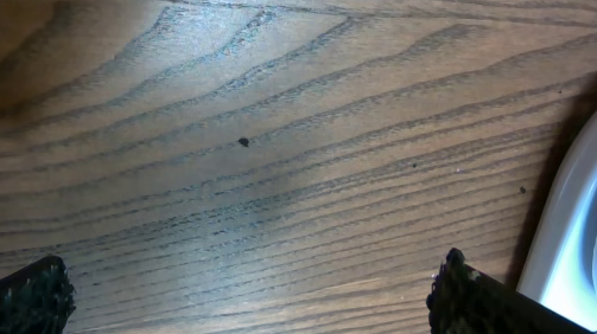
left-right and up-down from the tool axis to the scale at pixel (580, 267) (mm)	right by 169; down by 74
